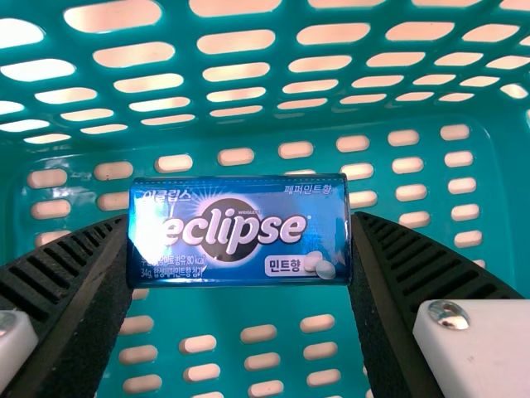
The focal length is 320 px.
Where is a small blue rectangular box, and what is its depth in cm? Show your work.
Location: (263, 230)
Edge pixels: (128, 232), (349, 229)
Apparent size = sqrt((349 - 128)^2 + (232 - 229)^2) = 221 px
True size: about 7.3 cm
Depth = focal length * true size / apparent size = 320 * 7.3 / 221 = 10.6 cm
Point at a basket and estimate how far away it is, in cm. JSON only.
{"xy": [396, 94], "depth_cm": 17.4}
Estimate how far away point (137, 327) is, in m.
0.190
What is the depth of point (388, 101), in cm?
18.1
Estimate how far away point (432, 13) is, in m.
0.109
